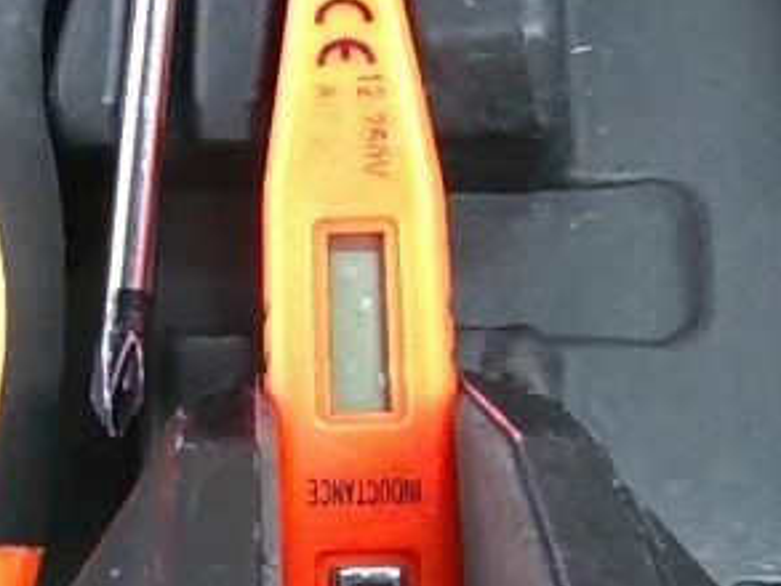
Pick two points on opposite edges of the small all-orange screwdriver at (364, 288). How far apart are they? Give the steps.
Real span: about 1.6 cm
Edge pixels: (266, 292), (450, 285)
Span in the image = sqrt((450 - 266)^2 + (292 - 285)^2) = 184 px
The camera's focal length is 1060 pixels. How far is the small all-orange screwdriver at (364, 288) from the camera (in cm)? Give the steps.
Distance from the camera = focal length * real span / span in the image = 1060 * 1.6 / 184 = 9.2 cm
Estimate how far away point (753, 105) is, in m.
0.117
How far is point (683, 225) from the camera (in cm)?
11.6
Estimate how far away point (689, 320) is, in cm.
11.4
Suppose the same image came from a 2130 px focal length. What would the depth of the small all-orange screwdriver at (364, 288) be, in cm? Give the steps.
Distance from the camera = focal length * real span / span in the image = 2130 * 1.6 / 184 = 18.5 cm
